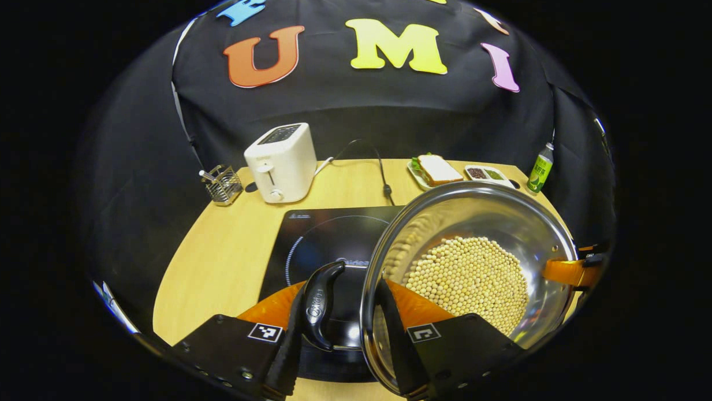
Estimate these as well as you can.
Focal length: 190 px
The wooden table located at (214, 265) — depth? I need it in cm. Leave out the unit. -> 25.1
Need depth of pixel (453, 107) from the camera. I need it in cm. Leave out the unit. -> 49.3
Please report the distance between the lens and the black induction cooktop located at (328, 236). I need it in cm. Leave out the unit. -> 27.2
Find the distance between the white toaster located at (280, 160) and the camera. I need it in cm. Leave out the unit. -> 32.6
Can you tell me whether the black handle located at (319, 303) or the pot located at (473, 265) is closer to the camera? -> black handle
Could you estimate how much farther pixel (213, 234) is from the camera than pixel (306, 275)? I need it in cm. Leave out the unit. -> 9.9
